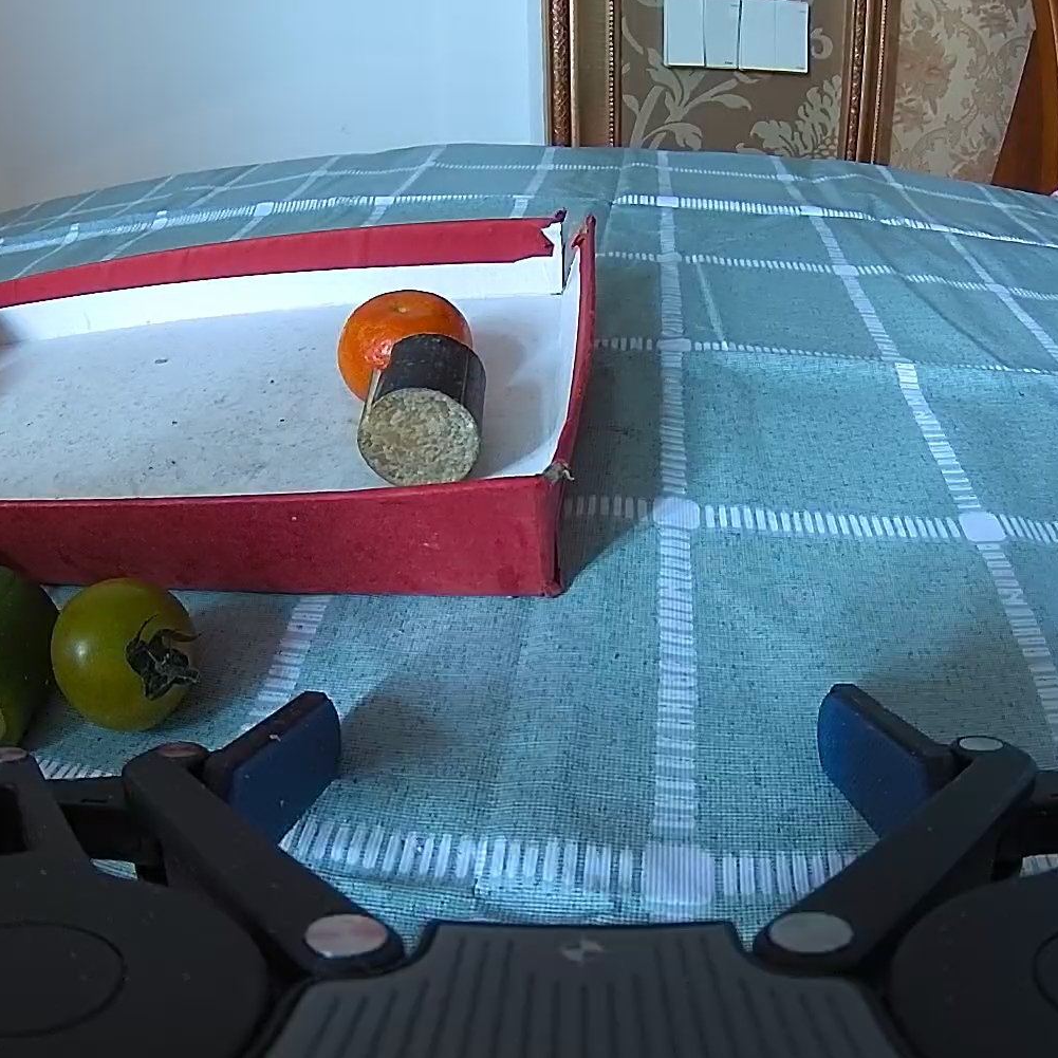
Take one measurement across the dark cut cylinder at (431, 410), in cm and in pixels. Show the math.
Physical span ≈ 3.2 cm
Edge pixels: (364, 404), (481, 415)
Span in the image = √((481 - 364)² + (415 - 404)²) = 118 px
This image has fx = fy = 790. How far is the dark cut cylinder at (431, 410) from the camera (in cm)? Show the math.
Depth = focal length × physical span / span in the image = 790 × 3.2 / 118 = 21.4 cm
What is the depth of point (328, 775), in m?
0.135
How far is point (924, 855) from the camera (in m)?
0.067
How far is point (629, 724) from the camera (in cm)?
16.1
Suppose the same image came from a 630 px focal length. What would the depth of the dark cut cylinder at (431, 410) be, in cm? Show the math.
Depth = focal length × physical span / span in the image = 630 × 3.2 / 118 = 17.1 cm
